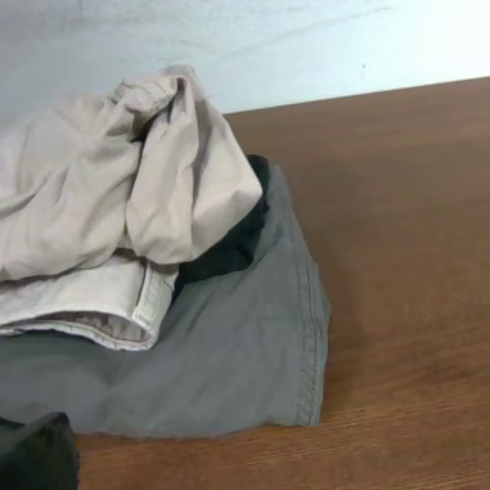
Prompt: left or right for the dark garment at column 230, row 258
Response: left

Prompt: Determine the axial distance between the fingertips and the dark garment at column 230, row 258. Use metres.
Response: ~0.194 m

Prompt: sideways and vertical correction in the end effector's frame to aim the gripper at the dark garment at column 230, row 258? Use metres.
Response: left 0.054 m and down 0.055 m

